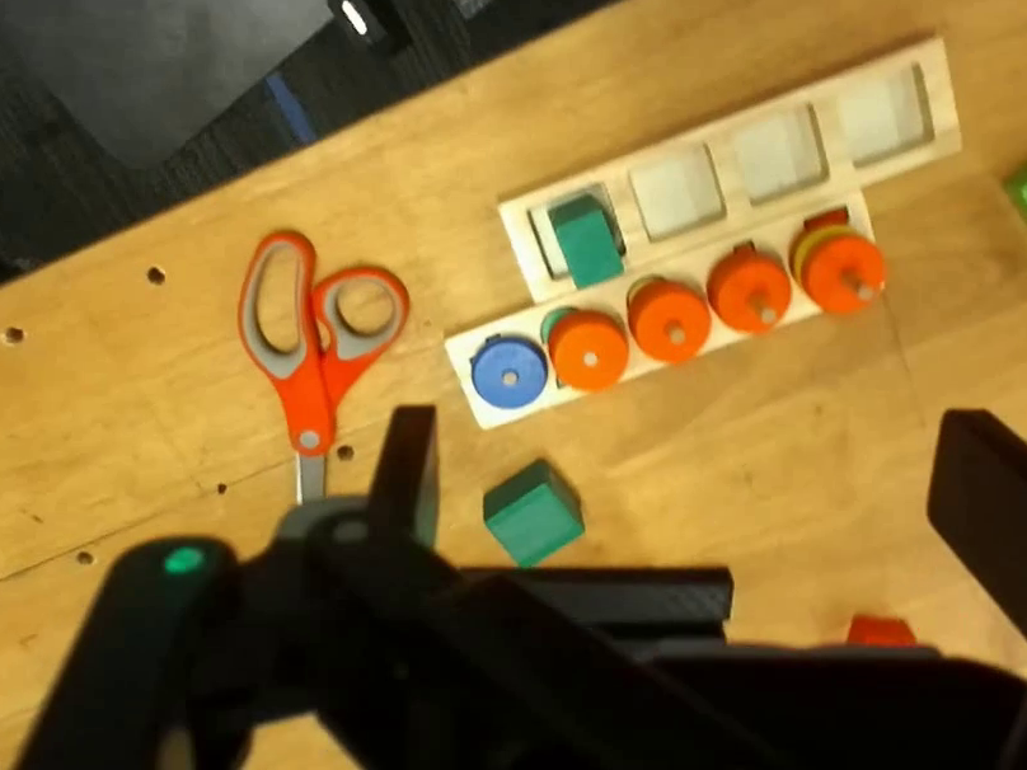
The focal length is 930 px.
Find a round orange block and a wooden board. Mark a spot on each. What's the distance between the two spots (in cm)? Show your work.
Round orange block: pixel (671, 320), depth ≈ 44.3 cm
Wooden board: pixel (807, 107), depth ≈ 43.3 cm
Difference in the image plane ≈ 11.7 cm
Depth difference = 44.3 - 43.3 = 1.0 cm
Total distance = sqrt(difference in the image plane^2 + depth difference^2) = sqrt(11.7^2 + 1.0^2) = 11.7 cm
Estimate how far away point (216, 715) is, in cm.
10.9
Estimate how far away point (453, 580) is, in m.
0.099
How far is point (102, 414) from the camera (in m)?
0.485
